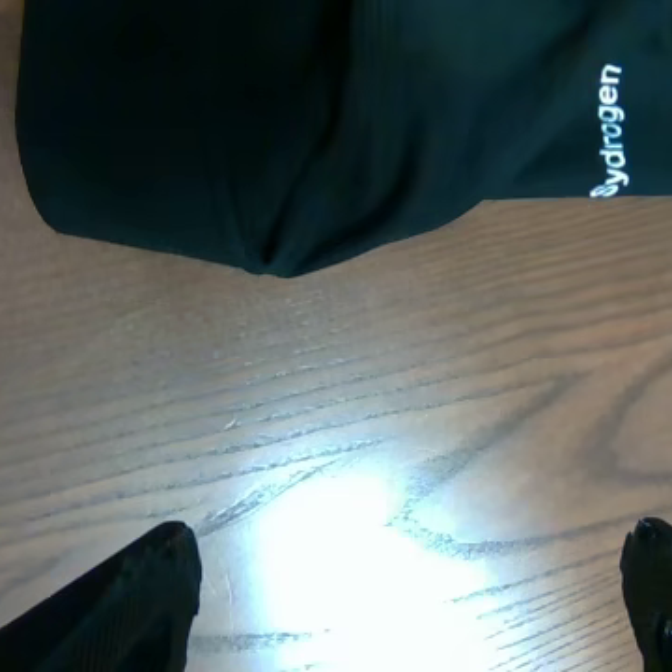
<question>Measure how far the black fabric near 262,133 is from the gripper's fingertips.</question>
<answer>Distance is 16.6 cm.</answer>
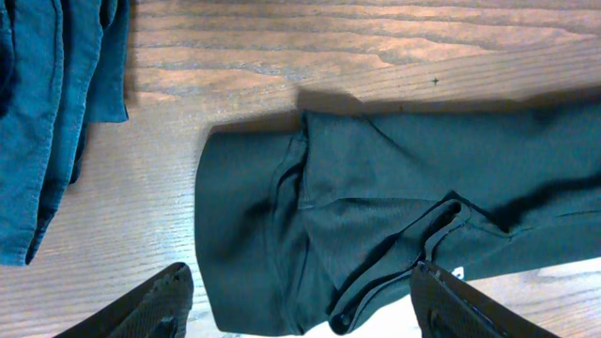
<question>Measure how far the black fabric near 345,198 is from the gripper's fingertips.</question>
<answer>Distance is 15.9 cm.</answer>
